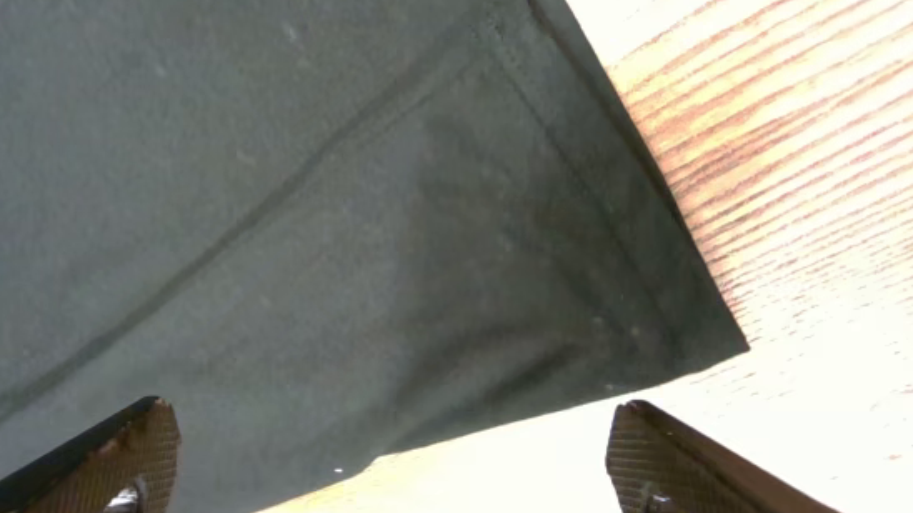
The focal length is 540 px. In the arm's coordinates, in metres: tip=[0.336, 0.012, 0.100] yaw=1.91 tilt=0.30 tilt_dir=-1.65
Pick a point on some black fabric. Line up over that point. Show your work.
Black fabric: pixel (269, 195)
Spot straight below the gripper: (475, 239)
Gap right in the image ~ -0.082 m
Gap up in the image ~ 0.010 m
Image right, in the arm's axes = (cos(yaw), sin(yaw)) = (cos(1.91), sin(1.91)) = (-0.333, 0.943)
Image up, in the arm's axes = (-sin(yaw), cos(yaw)) = (-0.943, -0.333)
Move = gap right * image right + gap up * image up = -0.082 * (-0.333, 0.943) + 0.010 * (-0.943, -0.333) = (0.018, -0.081) m
Target = tip + move = (0.336, 0.012) + (0.018, -0.081) = (0.354, -0.069) m
Distance to move = sqrt(0.018**2 + (-0.081)**2) = 0.083 m
Already lined up (within 0.02 m)? 0.083 >= 0.02, so no
